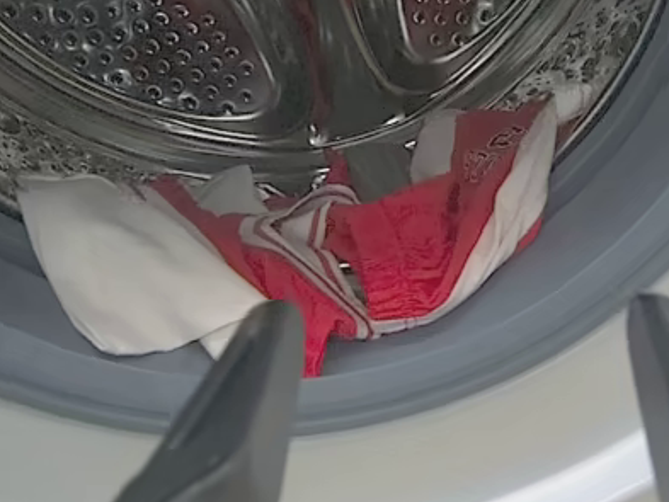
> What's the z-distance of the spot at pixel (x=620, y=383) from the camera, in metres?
Around 0.311 meters.
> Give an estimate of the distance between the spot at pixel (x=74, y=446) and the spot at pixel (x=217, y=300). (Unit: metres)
Around 0.072 meters.
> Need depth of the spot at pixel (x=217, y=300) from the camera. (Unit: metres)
Around 0.306 meters.
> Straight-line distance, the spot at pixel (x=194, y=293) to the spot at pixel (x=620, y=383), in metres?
Around 0.162 meters.
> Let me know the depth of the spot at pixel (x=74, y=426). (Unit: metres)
Around 0.308 meters.
